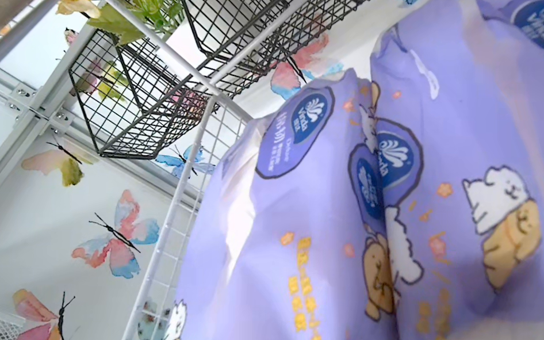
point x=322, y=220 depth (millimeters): 116
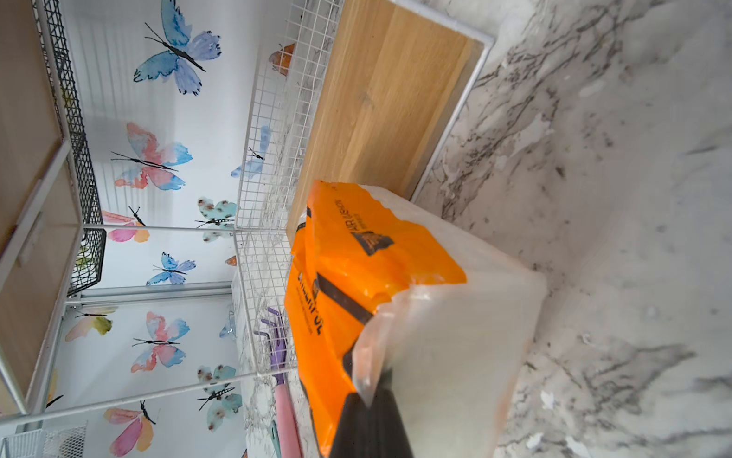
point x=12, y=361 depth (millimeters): 184
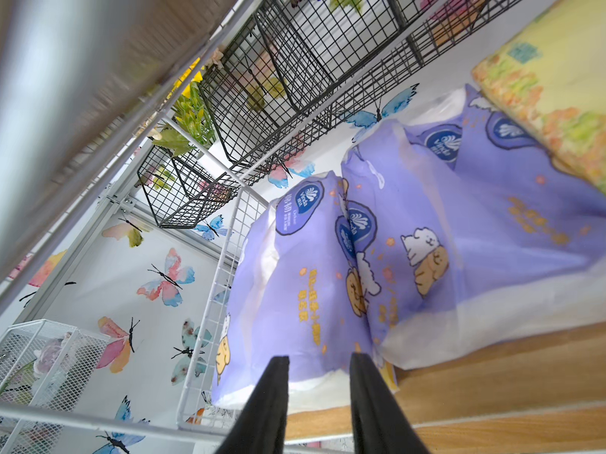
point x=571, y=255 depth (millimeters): 77
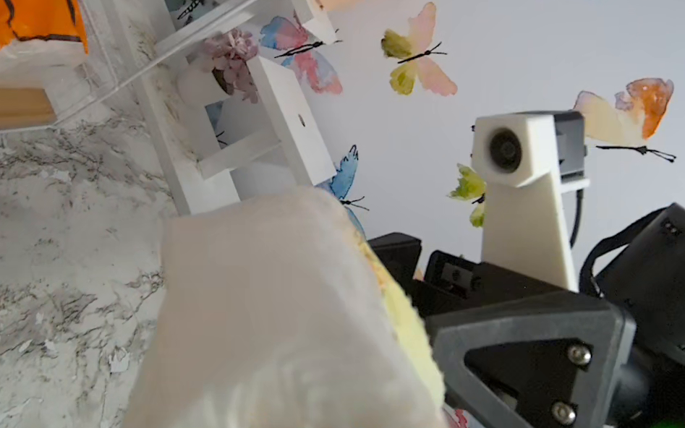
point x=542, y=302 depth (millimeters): 181
